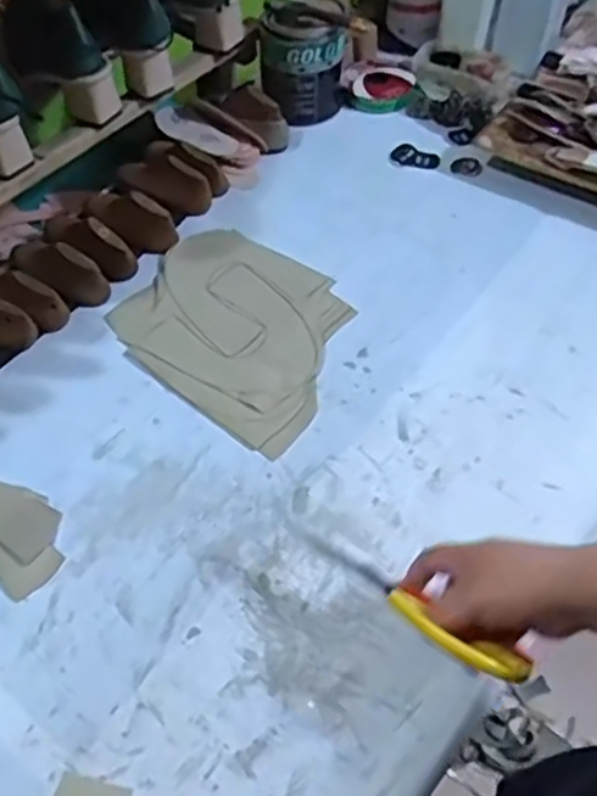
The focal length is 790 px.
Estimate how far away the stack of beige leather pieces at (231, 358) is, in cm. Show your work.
Endpoints: (121, 300), (300, 434)
True size ≈ 23.9 cm
Apparent size = √((300 - 121)² + (434 - 300)²) = 224 px
Depth = focal length × true size / apparent size = 790 × 23.9 / 224 = 84.3 cm
